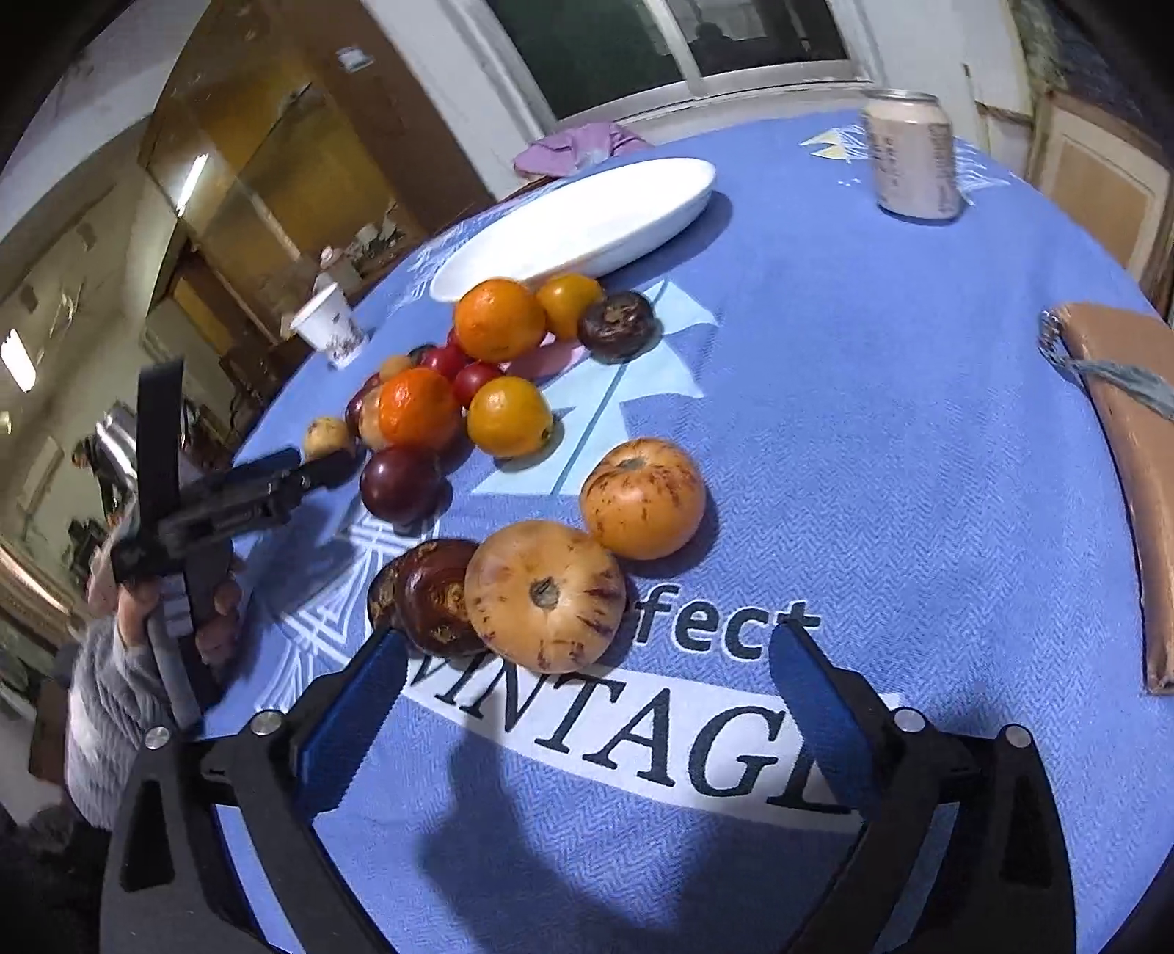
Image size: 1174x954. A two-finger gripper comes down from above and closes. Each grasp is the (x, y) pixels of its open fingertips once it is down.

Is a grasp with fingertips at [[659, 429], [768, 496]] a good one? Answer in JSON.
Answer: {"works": false, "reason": "slips"}

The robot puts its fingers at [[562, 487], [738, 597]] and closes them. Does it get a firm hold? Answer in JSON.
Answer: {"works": true}

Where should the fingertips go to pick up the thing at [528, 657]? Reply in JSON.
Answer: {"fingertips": [[548, 504], [704, 645]]}

